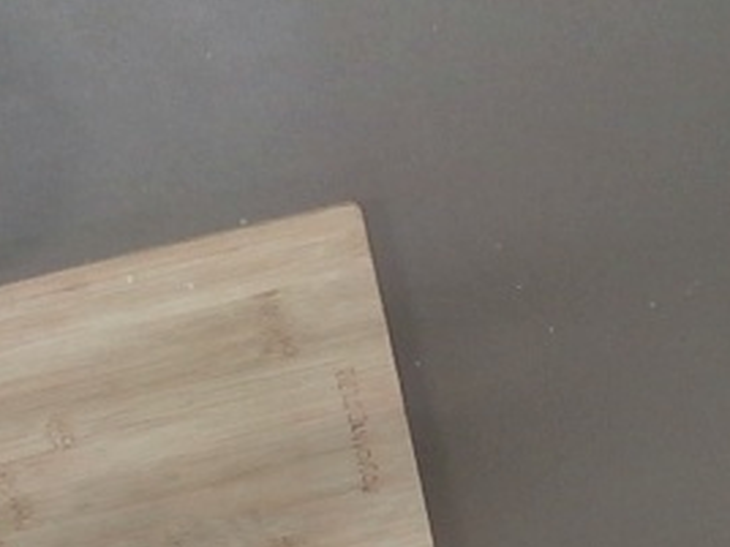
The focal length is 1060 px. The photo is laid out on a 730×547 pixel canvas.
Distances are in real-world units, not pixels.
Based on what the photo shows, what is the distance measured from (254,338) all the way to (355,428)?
7.2cm

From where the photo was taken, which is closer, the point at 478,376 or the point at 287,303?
the point at 287,303

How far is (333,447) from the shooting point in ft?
1.820

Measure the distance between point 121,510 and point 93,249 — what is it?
0.453ft

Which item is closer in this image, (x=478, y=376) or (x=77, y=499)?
(x=77, y=499)

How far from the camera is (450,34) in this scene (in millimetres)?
555

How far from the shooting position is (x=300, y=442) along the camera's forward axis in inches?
21.71

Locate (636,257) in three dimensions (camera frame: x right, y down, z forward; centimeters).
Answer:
(14.0, -0.8, 58.5)

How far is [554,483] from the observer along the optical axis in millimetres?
591

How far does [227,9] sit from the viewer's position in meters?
0.534

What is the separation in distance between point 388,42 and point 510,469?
0.776 feet

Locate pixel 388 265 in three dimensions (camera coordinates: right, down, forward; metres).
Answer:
(0.010, -0.004, 0.562)

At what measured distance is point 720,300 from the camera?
0.596 m

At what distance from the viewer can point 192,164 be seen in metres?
0.539

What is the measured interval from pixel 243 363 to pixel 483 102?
7.18 inches

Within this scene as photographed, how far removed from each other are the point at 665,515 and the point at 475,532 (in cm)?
10.6

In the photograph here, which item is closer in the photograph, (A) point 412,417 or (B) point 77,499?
(B) point 77,499

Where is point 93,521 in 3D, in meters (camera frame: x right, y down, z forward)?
(-0.142, 0.130, 0.537)

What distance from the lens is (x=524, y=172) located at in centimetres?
57.0

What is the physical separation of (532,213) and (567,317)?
59mm

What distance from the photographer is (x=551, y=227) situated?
1.887ft
